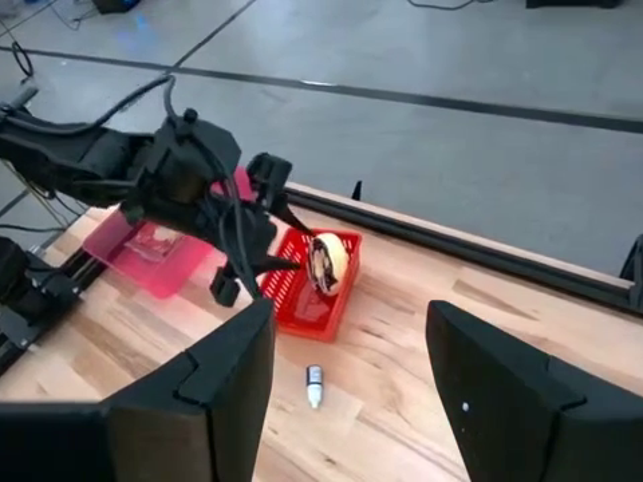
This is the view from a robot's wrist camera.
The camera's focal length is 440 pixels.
I'd like the distance from the camera to the donut located at (331,261). I need it in m.
0.56 meters
State how much farther from the camera the point at (99,39) is than the point at (263,284). I need it in m.
3.77 meters
When you look at this picture and think about how far things are from the camera, which would you say is nearer, the point at (638,189) or the point at (564,281)?
the point at (564,281)
What's the range from the camera to the point at (377,90), in m?
2.44 meters
Camera-to-point at (513,198) range, in m?
1.69 meters
Based on this photo, what's the distance between the donut located at (331,261) and the point at (99,39), in m?
4.90 meters
Camera-to-point at (489,204) range, in m?
1.71 meters
What's the 3D distance the point at (263,284) to the point at (513,198), in m?
1.40 meters
